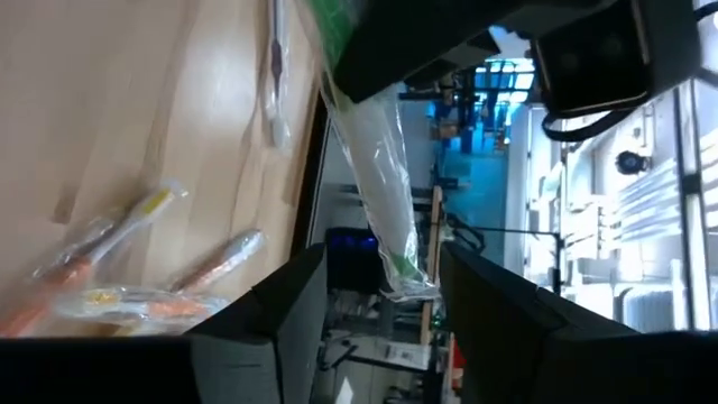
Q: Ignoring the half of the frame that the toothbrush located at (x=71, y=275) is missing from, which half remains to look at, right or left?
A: Left
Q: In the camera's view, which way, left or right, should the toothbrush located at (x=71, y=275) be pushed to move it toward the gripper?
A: Right
